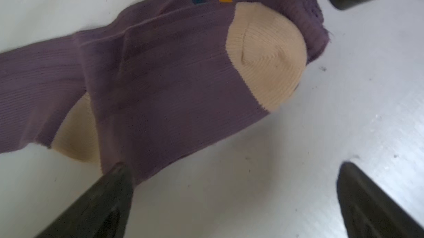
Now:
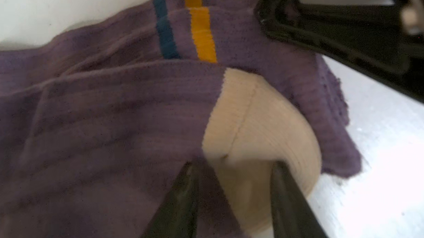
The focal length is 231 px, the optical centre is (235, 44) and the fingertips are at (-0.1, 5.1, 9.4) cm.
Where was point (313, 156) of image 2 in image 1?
[299, 43]
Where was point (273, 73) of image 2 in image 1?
[270, 1]
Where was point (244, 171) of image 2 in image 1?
[255, 65]
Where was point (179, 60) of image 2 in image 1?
[206, 2]
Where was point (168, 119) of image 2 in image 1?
[203, 40]
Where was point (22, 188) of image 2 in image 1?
[119, 95]
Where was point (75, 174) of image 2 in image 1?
[150, 84]
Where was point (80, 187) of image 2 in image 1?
[152, 94]
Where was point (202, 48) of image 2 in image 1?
out of view
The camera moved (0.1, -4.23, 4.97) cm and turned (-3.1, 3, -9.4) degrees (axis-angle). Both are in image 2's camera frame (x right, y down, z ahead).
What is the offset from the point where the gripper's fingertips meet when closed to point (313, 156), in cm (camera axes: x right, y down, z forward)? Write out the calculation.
Same point in image 1: (299, 43)
Lens distortion: small
Without the rotation = (299, 43) rotated by (3.1, -3, 9.4) degrees = (287, 40)
Disparity in y = 40 - 156 = -116 px
Pixels from centre = 40 - 44 = -4 px
Depth = (focal length * move down - pixels from centre * move ahead) / disparity = (231 * (-4.23) - (-4) * 4.97) / (-116) = (-977.13 - (-19.88)) / (-116) = -957.25 / (-116) = 8.3 cm
Right of the camera ~ 2.8 cm
Down from the camera ~ 3.7 cm
Offset = (right, down, depth) - fingertips = (2.8, 3.7, 8.3) - (-0.1, 5.1, 9.4) = (2.9, -1.4, -1.1) cm
Between the fingers? maybe
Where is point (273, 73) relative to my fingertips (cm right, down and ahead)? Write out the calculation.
Same point in image 1: (270, 1)
Lens distortion: small, but non-square pixels can throw off triangulation
Depth ~ 10.3 cm
Right of the camera = (x - centre x) * depth / focal length = (273 - 235) * 10.3 / 231 = 1.7 cm
Down from the camera = (y - centre y) * depth / focal length = (73 - 44) * 10.3 / 231 = 1.3 cm
Offset = (right, down, depth) - fingertips = (1.7, 1.3, 10.3) - (-0.1, 5.1, 9.4) = (1.8, -3.8, 0.9) cm
Between the fingers? no
